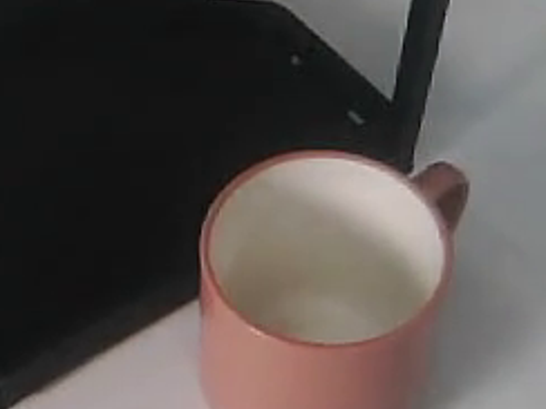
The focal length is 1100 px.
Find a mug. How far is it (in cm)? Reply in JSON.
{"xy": [325, 251], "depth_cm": 41.9}
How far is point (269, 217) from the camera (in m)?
0.40
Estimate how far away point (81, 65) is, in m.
0.52
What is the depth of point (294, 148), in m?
0.48
